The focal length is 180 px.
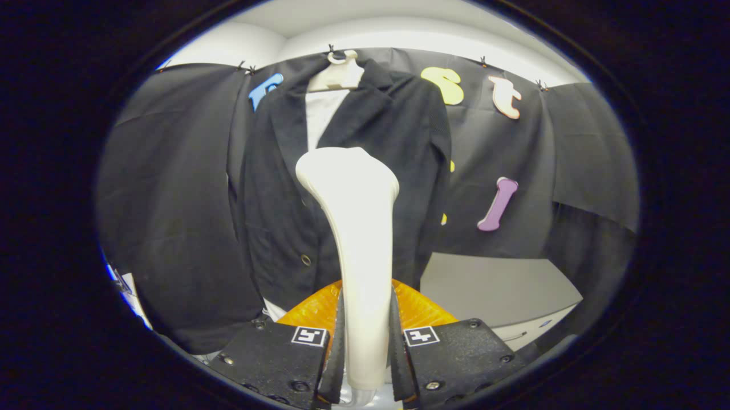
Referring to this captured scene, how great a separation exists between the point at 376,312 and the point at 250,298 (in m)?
1.37

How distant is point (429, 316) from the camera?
82mm

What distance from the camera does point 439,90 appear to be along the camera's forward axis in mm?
260

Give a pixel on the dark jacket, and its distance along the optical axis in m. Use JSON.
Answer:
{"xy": [285, 188], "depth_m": 0.295}

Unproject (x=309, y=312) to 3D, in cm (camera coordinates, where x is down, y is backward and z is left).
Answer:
(7.0, -8.5, 3.5)

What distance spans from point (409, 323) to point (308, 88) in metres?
0.43

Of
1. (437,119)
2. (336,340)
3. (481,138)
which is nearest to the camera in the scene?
(336,340)

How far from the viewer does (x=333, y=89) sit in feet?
0.90

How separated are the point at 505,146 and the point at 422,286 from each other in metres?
0.76

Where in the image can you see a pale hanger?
(339, 73)

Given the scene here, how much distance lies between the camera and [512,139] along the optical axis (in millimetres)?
589

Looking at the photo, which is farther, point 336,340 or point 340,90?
point 340,90

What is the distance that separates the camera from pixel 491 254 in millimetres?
788

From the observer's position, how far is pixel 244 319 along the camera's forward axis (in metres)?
0.86

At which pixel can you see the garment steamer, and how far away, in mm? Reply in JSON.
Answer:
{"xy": [353, 228], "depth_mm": 124}

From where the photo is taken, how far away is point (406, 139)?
0.863ft

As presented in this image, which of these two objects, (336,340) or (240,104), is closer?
(336,340)

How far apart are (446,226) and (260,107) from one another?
82.1 cm

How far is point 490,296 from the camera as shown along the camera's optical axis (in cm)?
31.1

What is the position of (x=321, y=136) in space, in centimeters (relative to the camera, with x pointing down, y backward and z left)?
(-13.1, -26.5, 7.8)
